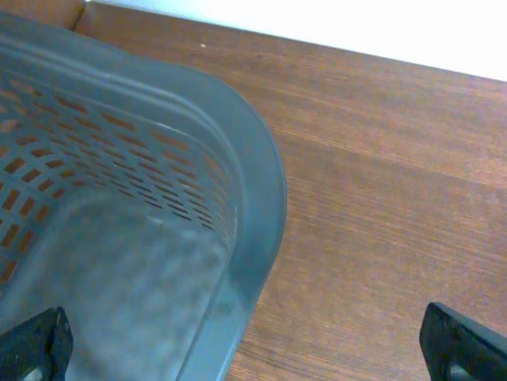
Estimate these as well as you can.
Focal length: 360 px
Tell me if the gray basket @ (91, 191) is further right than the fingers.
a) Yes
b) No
b)

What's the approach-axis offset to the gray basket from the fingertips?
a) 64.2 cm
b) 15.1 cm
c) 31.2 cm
c)

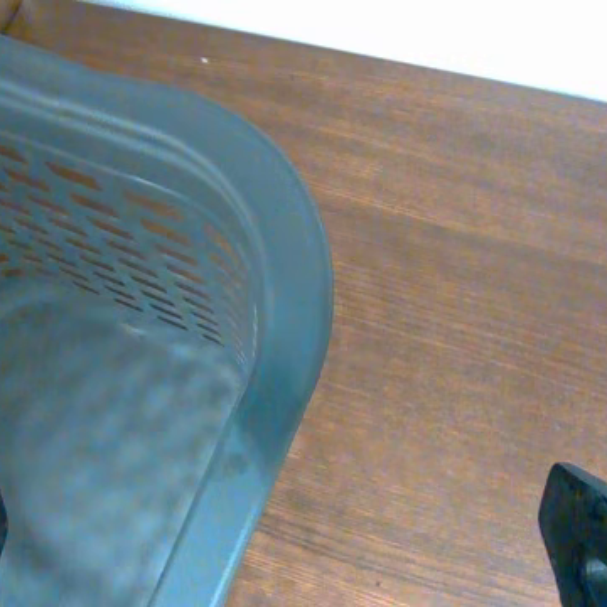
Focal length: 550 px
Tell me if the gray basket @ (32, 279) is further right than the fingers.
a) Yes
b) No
b)

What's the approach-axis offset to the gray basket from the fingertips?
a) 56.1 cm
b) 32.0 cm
b)

